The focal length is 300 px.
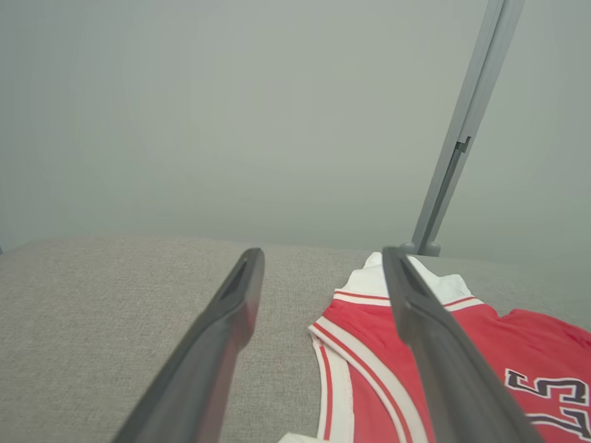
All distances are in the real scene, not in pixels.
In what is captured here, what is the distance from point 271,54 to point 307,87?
84mm

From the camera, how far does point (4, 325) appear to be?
25.4cm

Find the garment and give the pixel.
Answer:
[582, 369]

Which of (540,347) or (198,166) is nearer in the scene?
(540,347)

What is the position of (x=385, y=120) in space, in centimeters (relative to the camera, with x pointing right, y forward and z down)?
(18.6, 61.0, -21.0)

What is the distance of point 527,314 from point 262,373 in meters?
0.261

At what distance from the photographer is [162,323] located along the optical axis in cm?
26.1

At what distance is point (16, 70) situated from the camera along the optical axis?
577mm

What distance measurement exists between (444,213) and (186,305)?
0.641 m

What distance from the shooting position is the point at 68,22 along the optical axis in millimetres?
545

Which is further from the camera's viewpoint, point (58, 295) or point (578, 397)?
point (58, 295)

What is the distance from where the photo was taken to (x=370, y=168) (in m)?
0.652

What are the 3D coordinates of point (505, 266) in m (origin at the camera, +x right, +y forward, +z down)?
(0.319, 0.417, 0.068)

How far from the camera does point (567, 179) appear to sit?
25.76 inches

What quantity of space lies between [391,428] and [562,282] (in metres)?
0.393

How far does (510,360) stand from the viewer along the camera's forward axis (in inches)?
8.95

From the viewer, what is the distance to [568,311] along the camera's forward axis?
31.4 cm

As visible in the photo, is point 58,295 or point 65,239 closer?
point 58,295
